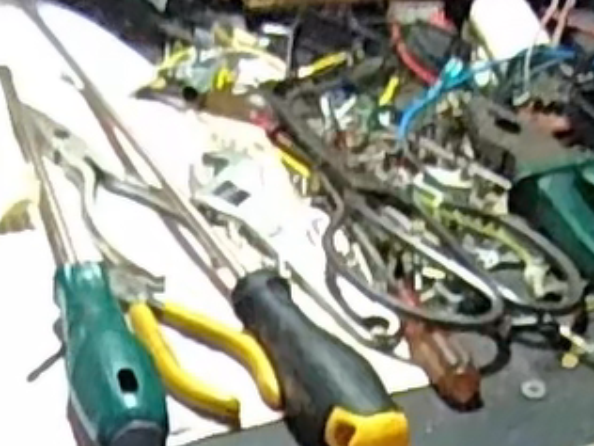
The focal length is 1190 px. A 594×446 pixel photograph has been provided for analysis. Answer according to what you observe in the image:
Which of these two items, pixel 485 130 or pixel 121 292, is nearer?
pixel 121 292

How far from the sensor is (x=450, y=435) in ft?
1.37

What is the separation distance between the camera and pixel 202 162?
21.51 inches

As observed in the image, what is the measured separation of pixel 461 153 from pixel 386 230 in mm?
95

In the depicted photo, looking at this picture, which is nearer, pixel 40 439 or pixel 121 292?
pixel 40 439

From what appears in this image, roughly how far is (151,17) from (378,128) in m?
0.17

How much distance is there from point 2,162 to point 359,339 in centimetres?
18.7

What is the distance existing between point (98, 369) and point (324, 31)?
304 millimetres

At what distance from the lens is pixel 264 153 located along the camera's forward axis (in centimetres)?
55.6

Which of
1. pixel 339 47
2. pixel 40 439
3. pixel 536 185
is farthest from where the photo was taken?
pixel 339 47

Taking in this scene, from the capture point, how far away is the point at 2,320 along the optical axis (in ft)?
1.46

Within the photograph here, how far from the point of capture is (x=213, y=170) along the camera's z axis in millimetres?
542

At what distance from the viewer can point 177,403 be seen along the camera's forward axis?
0.41m

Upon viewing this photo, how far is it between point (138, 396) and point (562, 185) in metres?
0.22

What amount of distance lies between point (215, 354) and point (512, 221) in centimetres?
15.8

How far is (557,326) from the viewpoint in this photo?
46.5cm

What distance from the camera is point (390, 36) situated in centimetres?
63.6

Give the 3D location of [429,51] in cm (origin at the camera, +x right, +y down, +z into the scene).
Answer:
(6.9, -9.0, 62.7)

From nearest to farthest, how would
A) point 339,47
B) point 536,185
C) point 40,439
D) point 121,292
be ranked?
point 40,439, point 121,292, point 536,185, point 339,47

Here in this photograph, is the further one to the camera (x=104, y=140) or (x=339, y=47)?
(x=339, y=47)

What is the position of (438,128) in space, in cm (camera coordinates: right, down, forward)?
(7.0, -4.6, 59.0)

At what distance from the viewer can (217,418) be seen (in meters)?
0.41

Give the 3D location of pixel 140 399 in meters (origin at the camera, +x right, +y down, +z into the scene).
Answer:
(-0.051, 0.057, 0.384)
